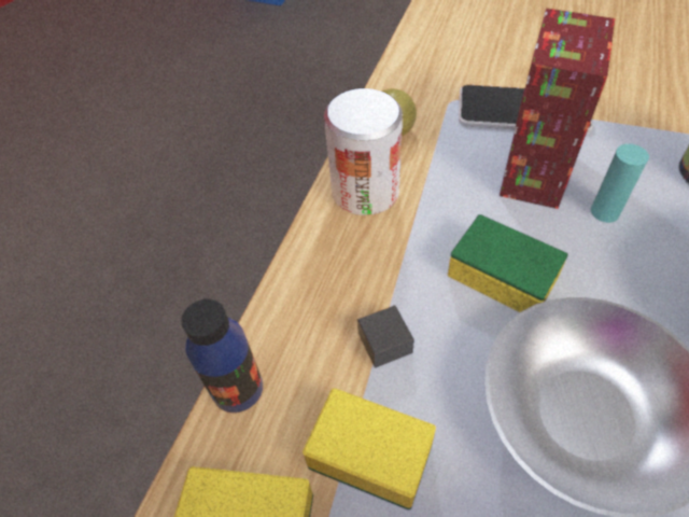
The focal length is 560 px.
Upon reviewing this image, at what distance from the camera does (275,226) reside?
5.869 ft

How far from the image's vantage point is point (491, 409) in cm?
40.8

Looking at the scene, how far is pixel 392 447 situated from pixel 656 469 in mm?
198

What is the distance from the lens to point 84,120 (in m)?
2.16

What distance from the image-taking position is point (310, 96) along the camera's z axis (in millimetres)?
2194

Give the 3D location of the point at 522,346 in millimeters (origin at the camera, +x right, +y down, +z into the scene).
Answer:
(150, 74, 461)

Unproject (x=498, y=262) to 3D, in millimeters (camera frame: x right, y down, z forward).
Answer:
(140, 3, 496)

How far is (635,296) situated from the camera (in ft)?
1.67

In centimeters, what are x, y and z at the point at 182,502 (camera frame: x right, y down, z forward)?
(-11.1, 16.8, 38.8)

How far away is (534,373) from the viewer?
462 millimetres

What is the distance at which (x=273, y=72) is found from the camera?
2301mm

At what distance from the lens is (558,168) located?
1.768ft

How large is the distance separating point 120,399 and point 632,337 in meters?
1.32

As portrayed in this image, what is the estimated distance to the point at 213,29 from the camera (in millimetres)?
2521

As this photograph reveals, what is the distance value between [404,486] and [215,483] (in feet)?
0.43
